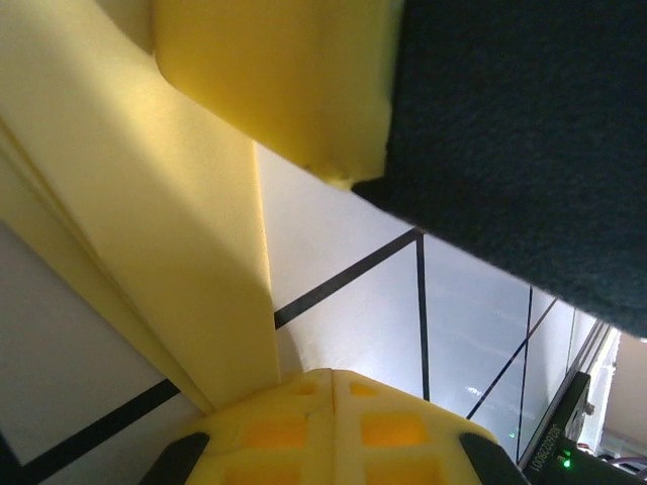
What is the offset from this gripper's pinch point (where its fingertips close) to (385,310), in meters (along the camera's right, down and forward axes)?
(0.016, -0.016, 0.017)

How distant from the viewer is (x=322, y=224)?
0.284ft

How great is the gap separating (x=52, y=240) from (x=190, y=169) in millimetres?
21

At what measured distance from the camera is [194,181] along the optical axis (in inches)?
2.47

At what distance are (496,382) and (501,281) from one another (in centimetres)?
5.7

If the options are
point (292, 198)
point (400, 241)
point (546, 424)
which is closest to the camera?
point (292, 198)

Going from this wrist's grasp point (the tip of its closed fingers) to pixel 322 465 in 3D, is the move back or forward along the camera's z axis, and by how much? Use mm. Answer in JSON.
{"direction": "back", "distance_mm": 37}

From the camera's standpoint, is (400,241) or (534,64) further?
(400,241)

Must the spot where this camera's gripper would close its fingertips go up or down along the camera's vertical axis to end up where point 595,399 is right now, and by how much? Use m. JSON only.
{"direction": "down", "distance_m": 0.143}

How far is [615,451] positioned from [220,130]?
0.75 metres

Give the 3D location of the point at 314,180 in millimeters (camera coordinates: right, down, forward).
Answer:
(-1, -13, 82)

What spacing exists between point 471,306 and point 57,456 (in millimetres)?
136

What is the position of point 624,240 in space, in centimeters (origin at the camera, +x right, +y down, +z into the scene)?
(2.7, 0.0, 3.5)

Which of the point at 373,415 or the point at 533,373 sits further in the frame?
the point at 533,373

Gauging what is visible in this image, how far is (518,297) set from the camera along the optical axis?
191 millimetres

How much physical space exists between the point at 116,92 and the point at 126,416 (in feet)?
0.16

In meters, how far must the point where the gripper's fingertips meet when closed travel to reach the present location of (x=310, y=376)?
0.01

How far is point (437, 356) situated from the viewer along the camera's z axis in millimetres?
139

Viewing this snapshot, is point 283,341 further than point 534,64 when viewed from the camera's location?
Yes

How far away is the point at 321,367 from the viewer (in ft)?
0.31

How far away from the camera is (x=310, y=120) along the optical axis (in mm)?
36

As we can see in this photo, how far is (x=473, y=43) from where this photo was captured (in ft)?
0.10

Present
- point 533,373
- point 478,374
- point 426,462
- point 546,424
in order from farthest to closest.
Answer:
1. point 546,424
2. point 533,373
3. point 478,374
4. point 426,462

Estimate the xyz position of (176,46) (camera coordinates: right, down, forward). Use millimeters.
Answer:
(-18, -25, 50)

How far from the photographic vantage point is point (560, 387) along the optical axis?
311mm

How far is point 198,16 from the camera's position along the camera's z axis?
0.148 feet
